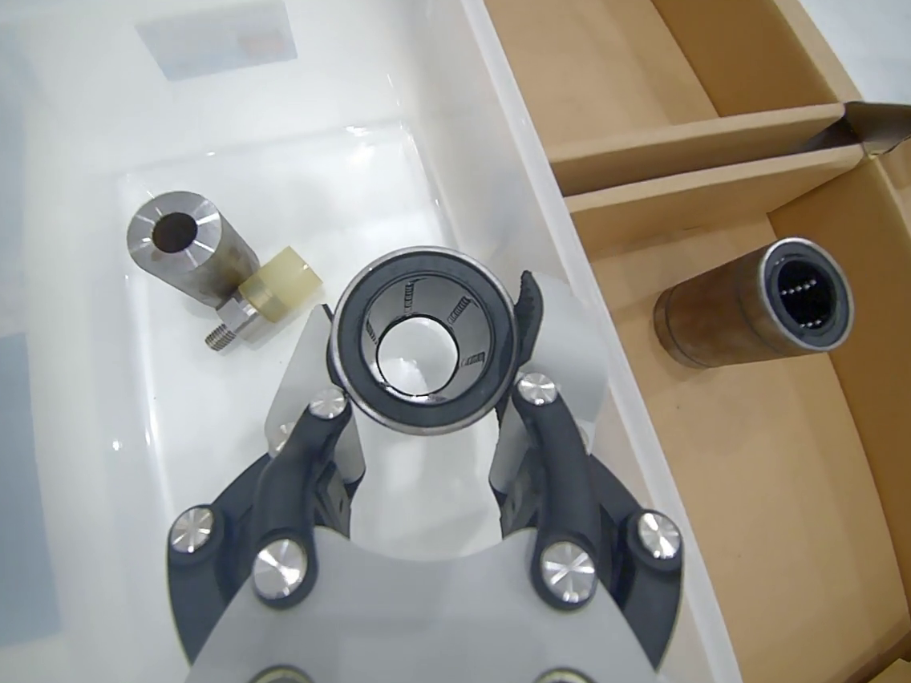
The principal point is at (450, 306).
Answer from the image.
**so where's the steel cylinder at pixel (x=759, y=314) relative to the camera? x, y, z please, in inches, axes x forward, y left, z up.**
[6.1, -5.2, -0.1]

